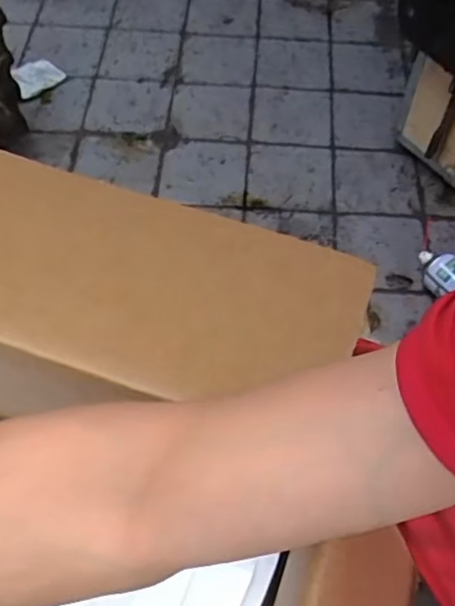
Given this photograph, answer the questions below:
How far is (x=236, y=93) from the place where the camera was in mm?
1221

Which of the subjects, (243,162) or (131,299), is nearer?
(131,299)

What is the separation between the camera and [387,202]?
1.07 meters

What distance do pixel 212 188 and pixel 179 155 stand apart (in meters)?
0.10

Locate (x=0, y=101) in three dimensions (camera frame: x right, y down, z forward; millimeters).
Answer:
(-381, -341, 1090)

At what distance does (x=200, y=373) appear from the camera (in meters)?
0.42

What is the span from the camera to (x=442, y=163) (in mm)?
1039

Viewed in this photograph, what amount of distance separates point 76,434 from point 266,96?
3.370 ft

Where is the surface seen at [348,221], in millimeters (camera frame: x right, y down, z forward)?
(207, -140, 1049)

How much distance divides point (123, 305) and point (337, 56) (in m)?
0.99

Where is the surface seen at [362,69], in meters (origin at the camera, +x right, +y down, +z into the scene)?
(0.274, -0.473, 1.239)

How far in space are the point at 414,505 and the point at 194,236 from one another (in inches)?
13.61

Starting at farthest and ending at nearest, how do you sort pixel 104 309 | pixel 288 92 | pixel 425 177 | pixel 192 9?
pixel 192 9
pixel 288 92
pixel 425 177
pixel 104 309

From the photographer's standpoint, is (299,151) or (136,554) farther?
(299,151)

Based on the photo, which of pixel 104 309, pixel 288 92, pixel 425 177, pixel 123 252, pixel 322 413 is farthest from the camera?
pixel 288 92

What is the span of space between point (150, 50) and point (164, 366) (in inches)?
41.17

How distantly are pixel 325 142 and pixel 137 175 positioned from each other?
350 millimetres

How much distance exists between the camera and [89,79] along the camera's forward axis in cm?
124.9

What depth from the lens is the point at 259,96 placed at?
1.21 metres

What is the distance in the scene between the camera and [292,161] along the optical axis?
44.54 inches

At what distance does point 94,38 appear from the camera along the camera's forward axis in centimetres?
132.3

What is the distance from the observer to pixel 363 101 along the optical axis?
3.928ft

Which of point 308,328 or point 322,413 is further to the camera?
point 308,328
